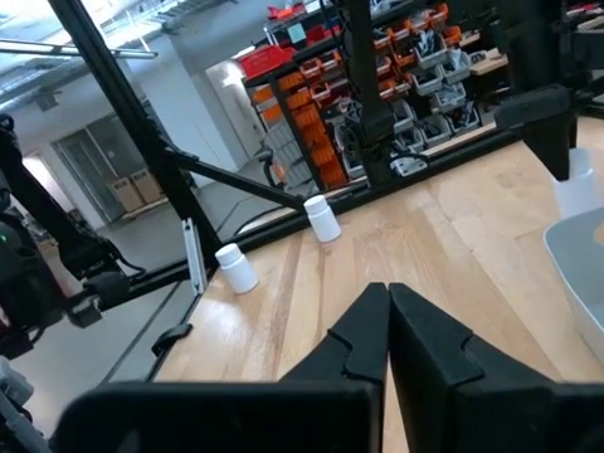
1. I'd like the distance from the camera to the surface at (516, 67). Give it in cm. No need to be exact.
About 37 cm from the camera.
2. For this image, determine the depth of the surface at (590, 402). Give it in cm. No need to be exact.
I'd say 3 cm.
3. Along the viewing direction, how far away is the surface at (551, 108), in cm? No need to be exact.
I'd say 32 cm.
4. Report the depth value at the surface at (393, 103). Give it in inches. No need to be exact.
Around 96 in.
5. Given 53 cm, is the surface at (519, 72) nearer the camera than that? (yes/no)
Yes
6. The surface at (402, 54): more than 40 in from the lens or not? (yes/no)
Yes
